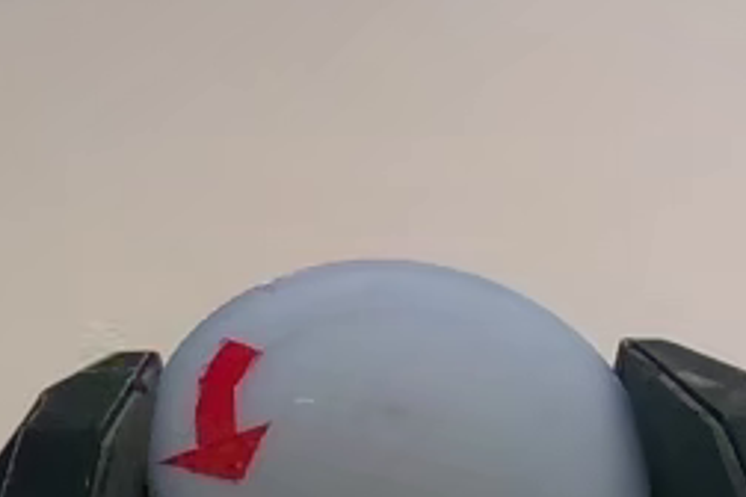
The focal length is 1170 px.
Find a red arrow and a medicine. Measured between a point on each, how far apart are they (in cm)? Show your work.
Red arrow: at (226, 451), depth ≈ 11.3 cm
Medicine: at (404, 480), depth ≈ 10.9 cm
Difference across the image ≈ 1.7 cm
Depth difference = 11.3 - 10.9 = 0.4 cm
Total distance = sqrt(difference across the image^2 + depth difference^2) = sqrt(1.7^2 + 0.4^2) = 1.7 cm
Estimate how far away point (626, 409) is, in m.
0.121
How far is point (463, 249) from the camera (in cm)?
37.2
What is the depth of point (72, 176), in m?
0.430
